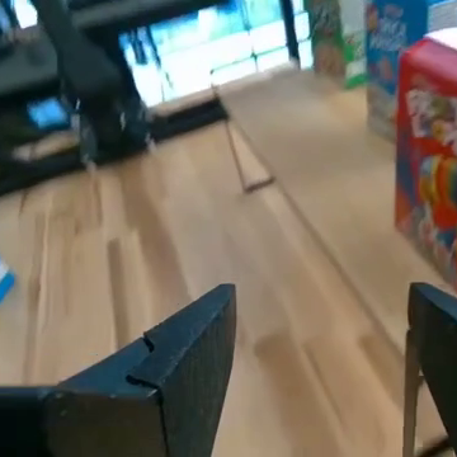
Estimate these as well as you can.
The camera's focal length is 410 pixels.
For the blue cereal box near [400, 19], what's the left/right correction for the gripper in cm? 6.9 cm to the right
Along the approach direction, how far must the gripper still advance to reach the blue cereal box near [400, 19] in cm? about 23.2 cm
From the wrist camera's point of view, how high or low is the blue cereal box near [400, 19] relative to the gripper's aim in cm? 9.3 cm up
